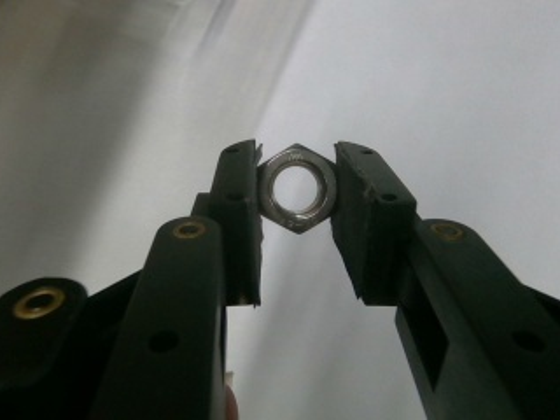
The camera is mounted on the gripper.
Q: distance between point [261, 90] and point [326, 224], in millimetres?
71 millimetres or so.
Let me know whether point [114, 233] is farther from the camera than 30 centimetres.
no
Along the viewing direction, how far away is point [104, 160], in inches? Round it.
I'd say 7 inches.
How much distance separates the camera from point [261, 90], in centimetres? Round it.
18 centimetres from the camera.
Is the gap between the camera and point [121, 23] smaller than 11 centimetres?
no
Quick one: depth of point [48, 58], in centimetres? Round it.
Around 18 centimetres.
